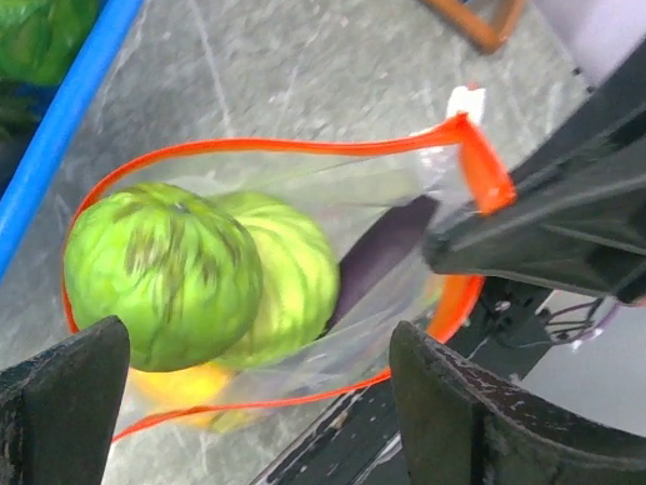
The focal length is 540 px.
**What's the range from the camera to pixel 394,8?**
59.8 centimeters

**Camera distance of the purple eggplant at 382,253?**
21.9 centimeters

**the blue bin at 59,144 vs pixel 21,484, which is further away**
the blue bin at 59,144

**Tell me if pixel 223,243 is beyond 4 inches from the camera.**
yep

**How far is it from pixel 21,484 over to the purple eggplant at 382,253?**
15.8 centimeters

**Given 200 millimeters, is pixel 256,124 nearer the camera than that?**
nope

